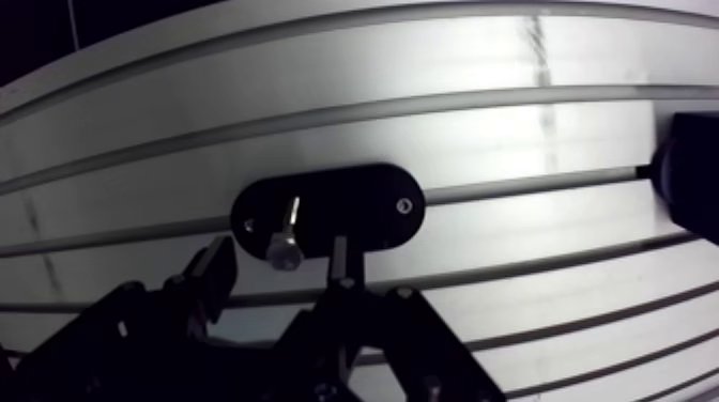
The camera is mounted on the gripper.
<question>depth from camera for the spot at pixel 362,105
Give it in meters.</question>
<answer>0.21 m</answer>
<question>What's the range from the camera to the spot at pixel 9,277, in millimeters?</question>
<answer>246 mm</answer>
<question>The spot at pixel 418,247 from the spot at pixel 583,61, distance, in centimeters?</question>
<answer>14 cm</answer>
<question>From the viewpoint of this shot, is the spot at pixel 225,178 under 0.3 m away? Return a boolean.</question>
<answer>true</answer>
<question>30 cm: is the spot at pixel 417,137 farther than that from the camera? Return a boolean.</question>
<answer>false</answer>
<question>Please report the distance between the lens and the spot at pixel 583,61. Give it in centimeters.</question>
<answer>19 cm</answer>
